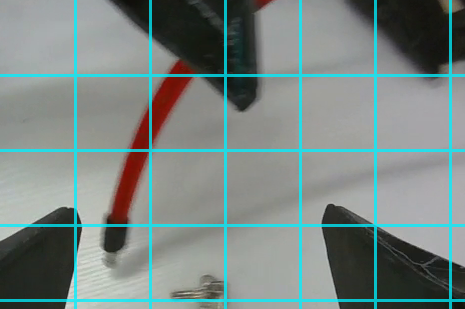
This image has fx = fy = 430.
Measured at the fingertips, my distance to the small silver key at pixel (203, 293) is 7 in.
